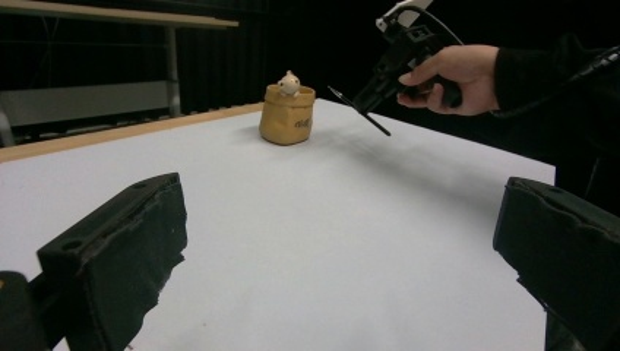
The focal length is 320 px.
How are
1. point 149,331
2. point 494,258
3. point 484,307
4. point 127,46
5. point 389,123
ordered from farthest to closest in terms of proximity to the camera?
point 127,46, point 389,123, point 494,258, point 484,307, point 149,331

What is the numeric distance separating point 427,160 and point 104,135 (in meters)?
0.507

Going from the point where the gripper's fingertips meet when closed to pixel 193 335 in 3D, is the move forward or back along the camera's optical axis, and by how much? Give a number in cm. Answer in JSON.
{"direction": "forward", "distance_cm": 7.8}

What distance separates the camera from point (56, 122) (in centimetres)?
155.8

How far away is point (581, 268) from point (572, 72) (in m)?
0.340

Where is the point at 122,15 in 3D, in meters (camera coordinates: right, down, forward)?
(-0.673, -0.575, 1.127)

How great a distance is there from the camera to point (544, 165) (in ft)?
1.774

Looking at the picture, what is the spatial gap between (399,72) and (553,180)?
306 mm

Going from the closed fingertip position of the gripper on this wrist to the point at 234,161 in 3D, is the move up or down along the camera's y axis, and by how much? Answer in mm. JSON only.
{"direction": "up", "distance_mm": 26}

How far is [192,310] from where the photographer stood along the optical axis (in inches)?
8.15

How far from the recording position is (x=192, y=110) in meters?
2.369

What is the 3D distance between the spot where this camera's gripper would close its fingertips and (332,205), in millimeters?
236

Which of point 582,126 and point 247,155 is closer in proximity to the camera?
point 582,126

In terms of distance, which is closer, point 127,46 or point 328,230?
point 328,230

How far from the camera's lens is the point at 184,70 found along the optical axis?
2.128 meters

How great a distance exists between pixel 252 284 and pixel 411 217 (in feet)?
0.630

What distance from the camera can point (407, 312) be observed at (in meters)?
0.227

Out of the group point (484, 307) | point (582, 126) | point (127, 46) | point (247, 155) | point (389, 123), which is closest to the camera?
point (484, 307)

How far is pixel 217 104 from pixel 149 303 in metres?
2.535

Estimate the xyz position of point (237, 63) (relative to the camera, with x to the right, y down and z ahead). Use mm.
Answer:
(-535, -828, 2337)

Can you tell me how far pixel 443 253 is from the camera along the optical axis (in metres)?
0.293

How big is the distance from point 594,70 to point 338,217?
11.15 inches

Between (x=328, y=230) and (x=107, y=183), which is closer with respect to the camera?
(x=328, y=230)

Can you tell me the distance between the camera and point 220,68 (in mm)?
2288

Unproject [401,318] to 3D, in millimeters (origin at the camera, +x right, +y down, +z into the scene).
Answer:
(64, 100, 222)

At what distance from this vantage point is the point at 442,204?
380mm

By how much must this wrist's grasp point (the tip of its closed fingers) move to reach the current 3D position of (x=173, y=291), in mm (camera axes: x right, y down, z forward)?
(-104, 73, 105)
